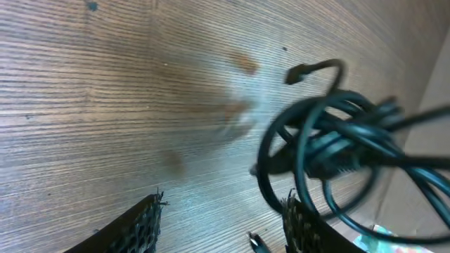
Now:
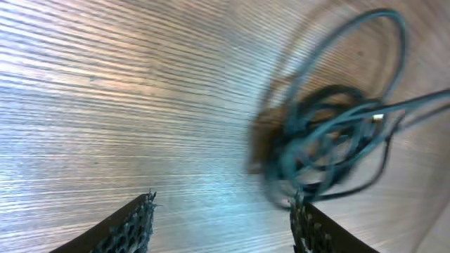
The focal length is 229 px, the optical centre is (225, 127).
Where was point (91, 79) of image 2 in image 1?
[27, 117]
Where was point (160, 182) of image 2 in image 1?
[120, 199]
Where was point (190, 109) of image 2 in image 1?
[135, 126]
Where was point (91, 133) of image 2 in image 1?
[38, 168]
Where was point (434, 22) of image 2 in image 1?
[345, 11]
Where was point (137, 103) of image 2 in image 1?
[80, 131]
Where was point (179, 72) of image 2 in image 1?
[116, 95]
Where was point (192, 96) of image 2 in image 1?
[134, 114]
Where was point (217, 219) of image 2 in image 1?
[186, 221]
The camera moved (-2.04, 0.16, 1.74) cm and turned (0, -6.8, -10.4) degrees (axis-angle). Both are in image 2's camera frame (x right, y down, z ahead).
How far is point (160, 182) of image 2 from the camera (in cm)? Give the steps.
Match in image 1: (120, 199)
Lens distortion: small
With the camera's turn undone = (120, 199) rotated by (0, 6.8, 10.4) degrees = (141, 179)
Parallax in x = 141 − 160 = -19 px
Pixels from centre = 141 − 225 = -84 px
Depth = (focal length × move right − pixels from centre × move ahead) / parallax = (229 × (-2.04) − (-84) × 1.74) / (-19) = (-467.16 − (-146.16)) / (-19) = -321 / (-19) = 16.9 cm
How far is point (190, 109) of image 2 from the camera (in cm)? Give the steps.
Match in image 1: (135, 126)
Lens distortion: small
With the camera's turn undone = (135, 126) rotated by (0, 6.8, 10.4) degrees = (167, 113)
Parallax in x = 167 − 190 = -23 px
Pixels from centre = 167 − 225 = -58 px
Depth = (focal length × move right − pixels from centre × move ahead) / parallax = (229 × (-2.04) − (-58) × 1.74) / (-23) = (-467.16 − (-100.92)) / (-23) = -366.24 / (-23) = 15.9 cm
